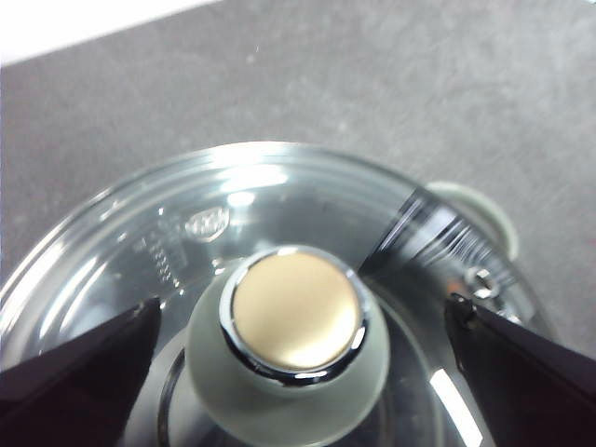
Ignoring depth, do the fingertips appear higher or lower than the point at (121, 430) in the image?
Higher

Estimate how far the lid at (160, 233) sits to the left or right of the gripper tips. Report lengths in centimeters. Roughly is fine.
8 centimetres left

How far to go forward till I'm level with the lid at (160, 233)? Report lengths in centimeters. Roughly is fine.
Around 9 centimetres

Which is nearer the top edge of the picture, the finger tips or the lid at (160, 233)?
The lid at (160, 233)

